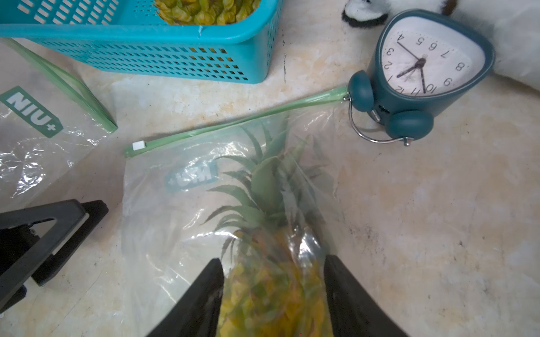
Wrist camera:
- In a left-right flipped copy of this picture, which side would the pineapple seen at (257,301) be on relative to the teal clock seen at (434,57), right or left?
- right
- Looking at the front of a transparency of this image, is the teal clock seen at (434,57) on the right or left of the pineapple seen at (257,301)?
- right
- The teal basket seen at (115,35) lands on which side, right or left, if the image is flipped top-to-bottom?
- left
